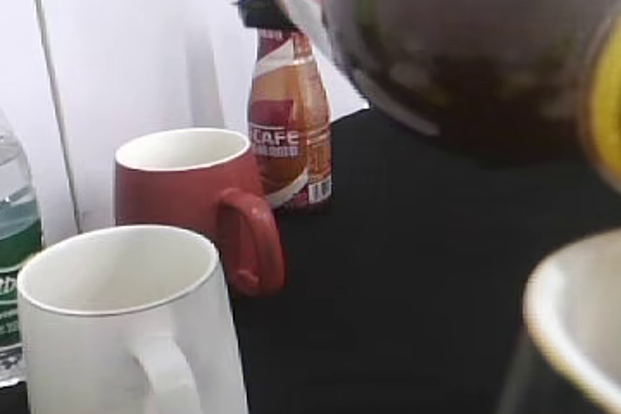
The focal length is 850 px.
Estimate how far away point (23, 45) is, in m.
0.496
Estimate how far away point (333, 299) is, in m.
0.469
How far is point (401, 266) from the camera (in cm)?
49.8
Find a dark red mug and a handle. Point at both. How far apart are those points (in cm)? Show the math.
Dark red mug: at (192, 178), depth ≈ 44.5 cm
Handle: at (261, 278), depth ≈ 45.2 cm
Difference in the image plane ≈ 6.4 cm
Depth difference = 45.2 − 44.5 = 0.7 cm
Total distance = √(difference in the image plane² + depth difference²) = √(6.4² + 0.7²) = 6.4 cm
